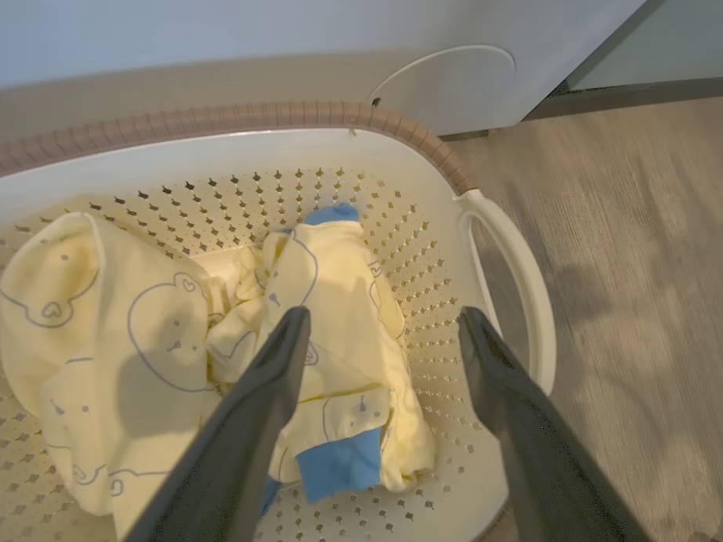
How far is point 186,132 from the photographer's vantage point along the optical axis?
19.3cm

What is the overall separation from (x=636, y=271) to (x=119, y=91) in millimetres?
508

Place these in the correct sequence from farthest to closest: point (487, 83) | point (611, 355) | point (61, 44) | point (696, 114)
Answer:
point (696, 114) → point (611, 355) → point (487, 83) → point (61, 44)

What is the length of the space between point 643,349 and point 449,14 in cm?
41.0

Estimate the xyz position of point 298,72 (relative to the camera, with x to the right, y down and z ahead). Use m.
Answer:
(-0.035, -0.111, 0.214)

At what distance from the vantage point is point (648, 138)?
1.582ft

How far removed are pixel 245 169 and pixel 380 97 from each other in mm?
108

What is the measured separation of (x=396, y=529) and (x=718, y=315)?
509mm

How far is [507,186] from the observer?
1.341ft

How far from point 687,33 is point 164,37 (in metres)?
0.35

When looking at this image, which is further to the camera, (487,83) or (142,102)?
(487,83)

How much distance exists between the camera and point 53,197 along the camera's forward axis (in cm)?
20.1

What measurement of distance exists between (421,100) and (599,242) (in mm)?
288

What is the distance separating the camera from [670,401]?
0.41 metres

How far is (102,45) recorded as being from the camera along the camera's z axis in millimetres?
165

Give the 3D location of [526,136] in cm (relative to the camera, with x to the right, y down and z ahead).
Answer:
(19.0, -15.6, 42.7)

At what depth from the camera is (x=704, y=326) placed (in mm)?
435

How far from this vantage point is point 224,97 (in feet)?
0.72

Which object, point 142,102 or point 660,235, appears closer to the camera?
point 142,102

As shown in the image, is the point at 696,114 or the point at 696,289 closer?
the point at 696,289

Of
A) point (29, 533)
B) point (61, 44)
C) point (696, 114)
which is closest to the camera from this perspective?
point (61, 44)

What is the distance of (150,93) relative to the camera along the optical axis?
7.95 inches

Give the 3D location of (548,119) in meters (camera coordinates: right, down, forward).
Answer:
(0.225, -0.182, 0.441)
